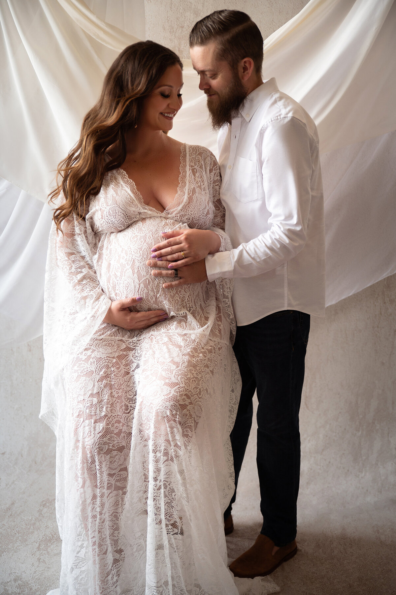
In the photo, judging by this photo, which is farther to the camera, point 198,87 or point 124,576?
point 198,87

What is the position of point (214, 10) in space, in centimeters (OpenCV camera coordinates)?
(8, -136, 217)

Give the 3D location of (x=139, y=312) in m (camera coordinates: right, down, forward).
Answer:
(-0.20, 0.05, 1.56)

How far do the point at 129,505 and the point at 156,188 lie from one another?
3.44 ft

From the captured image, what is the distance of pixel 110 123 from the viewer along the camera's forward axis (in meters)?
1.59

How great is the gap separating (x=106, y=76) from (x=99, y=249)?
2.11 feet

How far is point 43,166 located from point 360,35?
1.39 meters

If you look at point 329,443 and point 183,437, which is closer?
point 183,437

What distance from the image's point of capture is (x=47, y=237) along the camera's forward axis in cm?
207

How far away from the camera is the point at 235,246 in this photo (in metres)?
1.66

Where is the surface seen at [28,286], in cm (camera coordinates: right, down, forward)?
(-79, -5, 214)

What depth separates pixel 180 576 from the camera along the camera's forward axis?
128 cm

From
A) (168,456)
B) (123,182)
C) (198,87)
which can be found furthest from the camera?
(198,87)

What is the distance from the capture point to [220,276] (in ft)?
4.99

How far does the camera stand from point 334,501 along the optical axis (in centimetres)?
216

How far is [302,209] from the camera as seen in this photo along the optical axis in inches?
58.4

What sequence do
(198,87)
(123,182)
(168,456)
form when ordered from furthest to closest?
1. (198,87)
2. (123,182)
3. (168,456)

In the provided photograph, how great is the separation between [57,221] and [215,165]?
0.61 meters

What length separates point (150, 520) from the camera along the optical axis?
1.27m

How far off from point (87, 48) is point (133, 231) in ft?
3.15

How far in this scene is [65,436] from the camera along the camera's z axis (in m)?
1.46

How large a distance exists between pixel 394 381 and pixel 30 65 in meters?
2.22

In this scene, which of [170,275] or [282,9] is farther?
[282,9]
